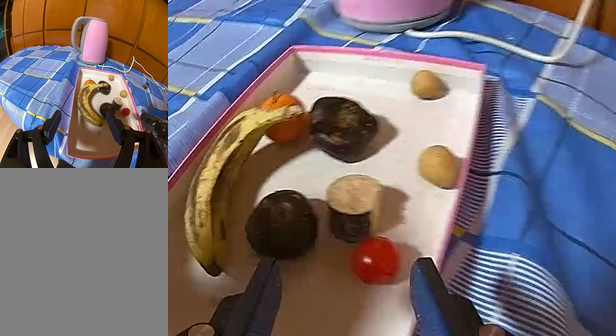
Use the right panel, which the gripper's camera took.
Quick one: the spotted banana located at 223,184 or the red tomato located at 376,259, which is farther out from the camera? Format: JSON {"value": "spotted banana"}
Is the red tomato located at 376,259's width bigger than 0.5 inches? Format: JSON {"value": true}
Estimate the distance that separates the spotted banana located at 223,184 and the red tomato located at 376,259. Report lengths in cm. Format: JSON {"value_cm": 11.9}
